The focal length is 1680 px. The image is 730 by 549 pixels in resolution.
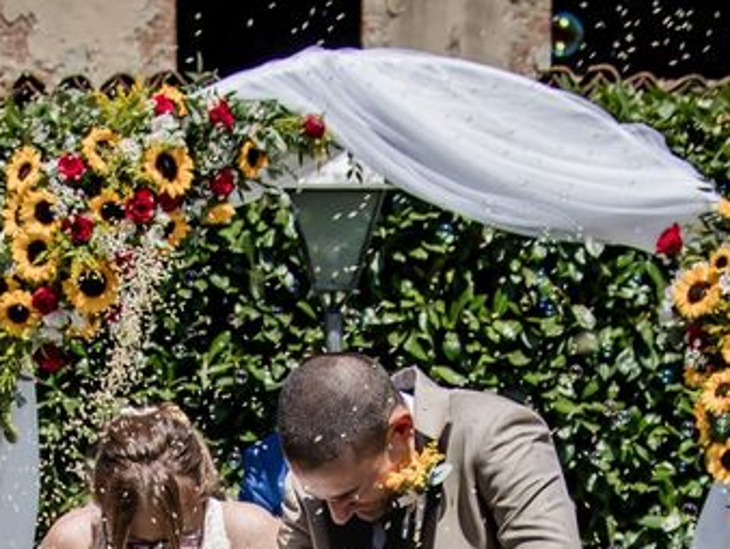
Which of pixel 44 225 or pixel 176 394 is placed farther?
pixel 176 394

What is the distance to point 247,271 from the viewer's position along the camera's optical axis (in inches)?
298

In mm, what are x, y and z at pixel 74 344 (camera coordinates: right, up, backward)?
(-1084, -262, -6219)

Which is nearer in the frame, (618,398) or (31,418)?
(31,418)

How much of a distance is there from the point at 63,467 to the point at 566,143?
2.86 meters

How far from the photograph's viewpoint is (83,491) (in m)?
7.45

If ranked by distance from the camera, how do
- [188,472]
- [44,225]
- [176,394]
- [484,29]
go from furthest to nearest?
1. [484,29]
2. [176,394]
3. [44,225]
4. [188,472]

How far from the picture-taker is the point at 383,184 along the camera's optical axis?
608cm

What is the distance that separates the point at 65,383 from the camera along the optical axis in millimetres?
7544

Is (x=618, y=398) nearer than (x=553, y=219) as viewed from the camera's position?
No

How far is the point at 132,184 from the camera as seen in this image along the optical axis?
599cm

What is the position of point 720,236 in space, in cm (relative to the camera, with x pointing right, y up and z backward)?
(135, 14, -641)

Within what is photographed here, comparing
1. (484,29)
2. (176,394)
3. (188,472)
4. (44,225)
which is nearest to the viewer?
(188,472)

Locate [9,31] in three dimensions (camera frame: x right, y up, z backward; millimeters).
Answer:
(-2615, 1789, -12316)

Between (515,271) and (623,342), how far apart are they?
1.95ft

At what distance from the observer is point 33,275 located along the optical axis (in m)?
5.79

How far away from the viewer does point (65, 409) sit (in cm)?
753

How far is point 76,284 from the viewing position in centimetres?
583

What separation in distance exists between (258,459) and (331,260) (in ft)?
4.09

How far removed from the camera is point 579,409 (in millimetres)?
7610

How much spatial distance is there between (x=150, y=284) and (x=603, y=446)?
2392 millimetres

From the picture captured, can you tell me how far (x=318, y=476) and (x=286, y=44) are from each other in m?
12.8

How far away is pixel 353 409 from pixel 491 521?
0.44 meters
